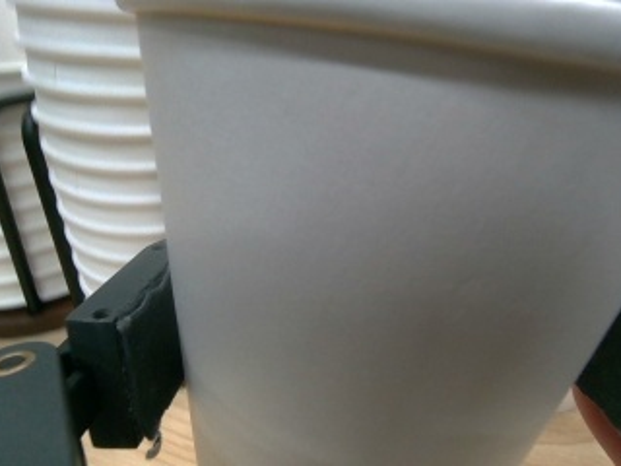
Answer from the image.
**Question:** How far is the point at (418, 74) from where the picture was taken (cm)? No need to be exact.
**Answer:** 4 centimeters

**Question:** depth from camera for the point at (532, 379)
Measure in cm. No need to be exact.
**Answer:** 6 centimeters

**Question:** Range to the point at (37, 268) (cm)? No need to be exact.
**Answer:** 24 centimeters

**Question:** What distance separates the point at (445, 404) from the camera (cm)? No need to be exact.
**Answer:** 6 centimeters

**Question:** Which is the closer of the two, the point at (241, 334) or the point at (117, 193)?
**Answer:** the point at (241, 334)

**Question:** Camera distance of the point at (140, 239) (cm)? No need to be exact.
**Answer:** 18 centimeters

**Question:** what's the real distance the point at (445, 404) to the point at (117, 193)
Measure in cm. No need to be exact.
**Answer:** 16 centimeters

**Question:** How far does the point at (37, 268) sit from the point at (140, 239) (cm)? No need to be exact.
**Answer:** 10 centimeters

